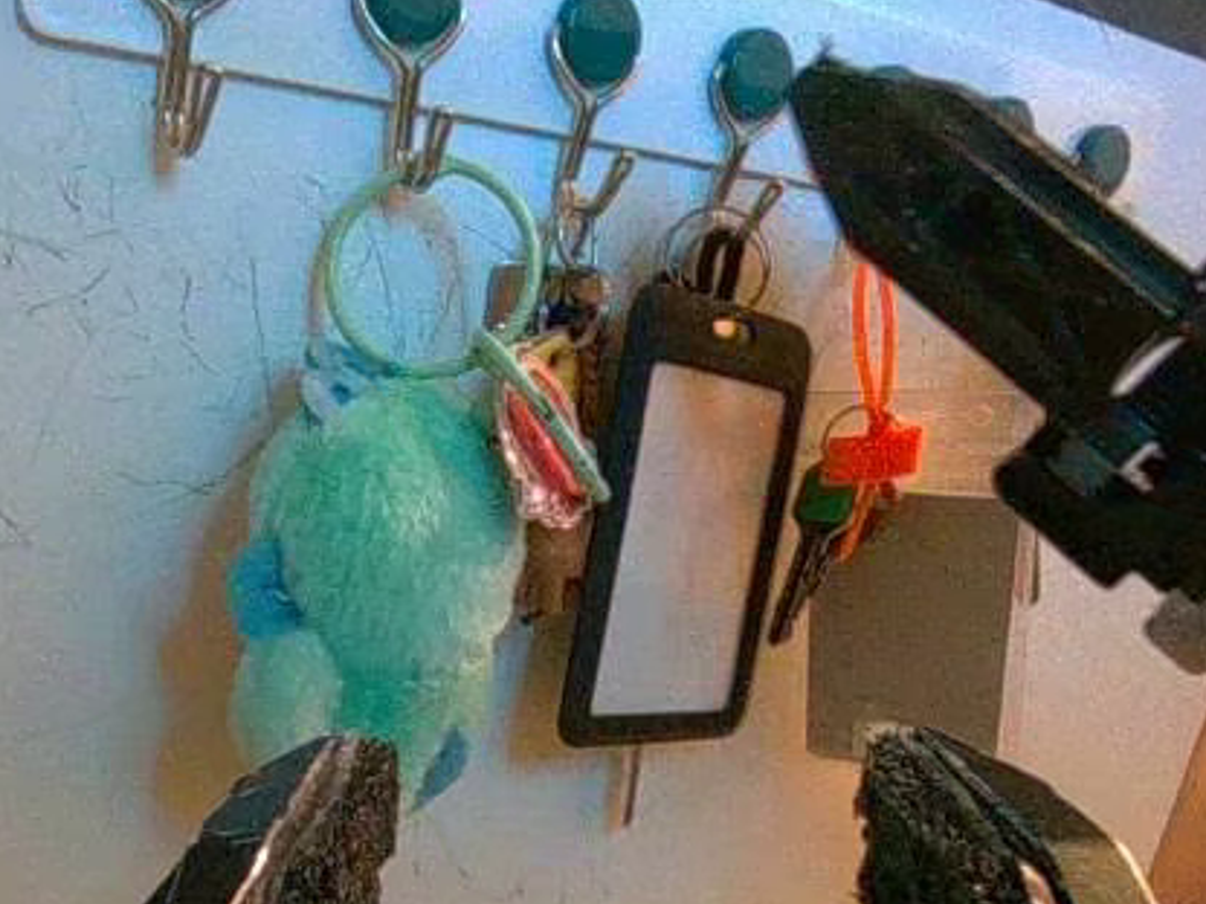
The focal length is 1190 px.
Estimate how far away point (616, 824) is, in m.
0.24
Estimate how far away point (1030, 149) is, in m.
0.15
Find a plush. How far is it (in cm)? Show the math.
Position in the image: (375, 575)
Edge pixels: (250, 541), (511, 609)
Span in the image = sqrt((511 - 250)^2 + (609 - 541)^2) = 270 px
Physical span ≈ 3.9 cm
Depth = focal length * physical span / span in the image = 1190 * 3.9 / 270 = 17.2 cm
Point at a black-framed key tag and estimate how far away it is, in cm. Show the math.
Position in the image: (717, 372)
Edge pixels: (649, 740), (724, 303)
Span in the image = sqrt((724 - 649)^2 + (740 - 303)^2) = 443 px
Physical span ≈ 8.2 cm
Depth = focal length * physical span / span in the image = 1190 * 8.2 / 443 = 22.0 cm
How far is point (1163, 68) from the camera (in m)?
0.26
